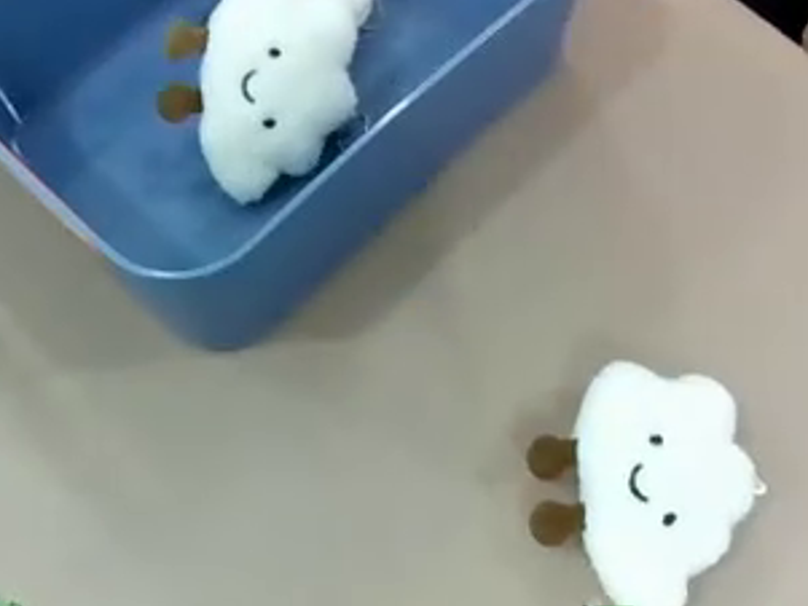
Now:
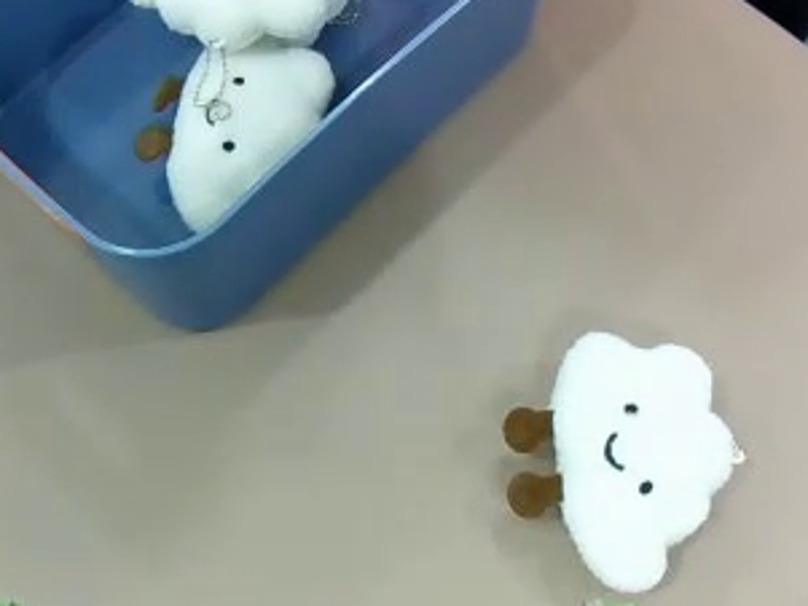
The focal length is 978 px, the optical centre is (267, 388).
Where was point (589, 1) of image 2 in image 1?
[616, 22]
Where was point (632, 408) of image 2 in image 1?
[657, 439]
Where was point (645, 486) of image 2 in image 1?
[668, 518]
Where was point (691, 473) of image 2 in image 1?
[713, 504]
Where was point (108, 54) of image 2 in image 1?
[130, 67]
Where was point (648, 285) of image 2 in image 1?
[672, 313]
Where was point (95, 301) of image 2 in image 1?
[115, 317]
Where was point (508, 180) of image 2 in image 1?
[534, 204]
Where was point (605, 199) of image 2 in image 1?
[630, 225]
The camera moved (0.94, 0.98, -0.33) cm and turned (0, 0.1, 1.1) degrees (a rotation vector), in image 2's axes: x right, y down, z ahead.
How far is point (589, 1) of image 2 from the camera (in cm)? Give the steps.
In image 1: (616, 22)
Lens distortion: too large to triangulate
Estimated depth: about 48.8 cm
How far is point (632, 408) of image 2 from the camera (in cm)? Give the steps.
In image 1: (657, 439)
Lens distortion: too large to triangulate
Estimated depth: about 37.0 cm
